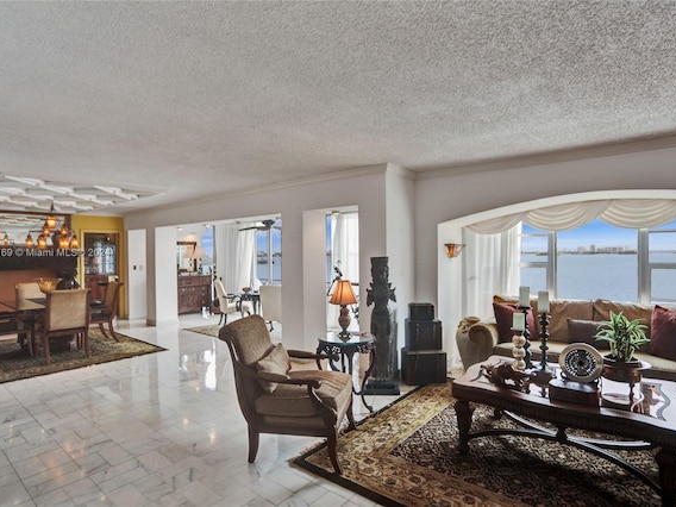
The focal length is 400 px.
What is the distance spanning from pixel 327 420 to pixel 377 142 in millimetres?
2343

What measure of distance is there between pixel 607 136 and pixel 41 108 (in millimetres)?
4363

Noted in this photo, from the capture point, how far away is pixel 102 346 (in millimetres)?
6246

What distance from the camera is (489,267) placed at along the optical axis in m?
5.29

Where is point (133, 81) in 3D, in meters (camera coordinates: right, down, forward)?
(-1.16, -0.97, 2.25)

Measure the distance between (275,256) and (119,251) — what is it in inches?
143

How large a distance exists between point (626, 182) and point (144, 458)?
15.0 ft

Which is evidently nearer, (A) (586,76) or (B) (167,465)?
(A) (586,76)

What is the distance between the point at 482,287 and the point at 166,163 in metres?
4.17

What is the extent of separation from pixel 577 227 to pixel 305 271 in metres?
3.31

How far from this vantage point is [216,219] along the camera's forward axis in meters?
6.55

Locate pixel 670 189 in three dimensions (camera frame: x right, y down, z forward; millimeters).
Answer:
(2865, -549, 3411)

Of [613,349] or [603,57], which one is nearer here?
[603,57]

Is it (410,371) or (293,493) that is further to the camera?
(410,371)

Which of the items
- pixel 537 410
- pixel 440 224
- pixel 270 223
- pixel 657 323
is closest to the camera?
pixel 537 410

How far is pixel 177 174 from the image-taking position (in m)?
4.81

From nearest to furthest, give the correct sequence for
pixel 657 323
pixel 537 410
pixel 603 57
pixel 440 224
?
pixel 603 57, pixel 537 410, pixel 657 323, pixel 440 224

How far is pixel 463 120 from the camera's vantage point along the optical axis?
300 cm

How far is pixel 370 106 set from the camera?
2.69 metres

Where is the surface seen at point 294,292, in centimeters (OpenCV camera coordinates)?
(-59, 52, 537)

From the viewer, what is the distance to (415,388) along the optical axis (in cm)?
416

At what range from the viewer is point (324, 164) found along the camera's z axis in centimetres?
439

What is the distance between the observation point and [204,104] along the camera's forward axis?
2612 millimetres
